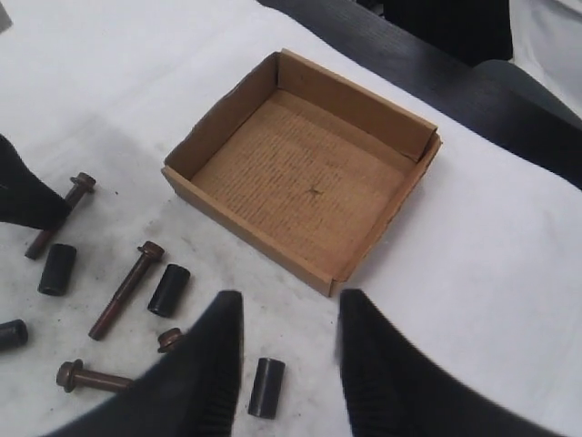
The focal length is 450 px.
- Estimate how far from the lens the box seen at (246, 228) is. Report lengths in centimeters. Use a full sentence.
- The camera sees the box seen at (246, 228) at a depth of 30.6 cm.
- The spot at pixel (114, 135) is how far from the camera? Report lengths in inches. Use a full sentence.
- In camera coordinates, the spot at pixel (114, 135) has a depth of 15.3 in.
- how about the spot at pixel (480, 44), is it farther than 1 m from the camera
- nope
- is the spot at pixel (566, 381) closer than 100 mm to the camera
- nope
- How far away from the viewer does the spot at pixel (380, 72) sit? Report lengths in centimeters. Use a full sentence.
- Looking through the camera, the spot at pixel (380, 72) is about 43.0 cm away.
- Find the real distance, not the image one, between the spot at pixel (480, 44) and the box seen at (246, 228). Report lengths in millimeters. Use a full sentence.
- The estimated distance from the box seen at (246, 228) to the spot at pixel (480, 44) is 589 mm.
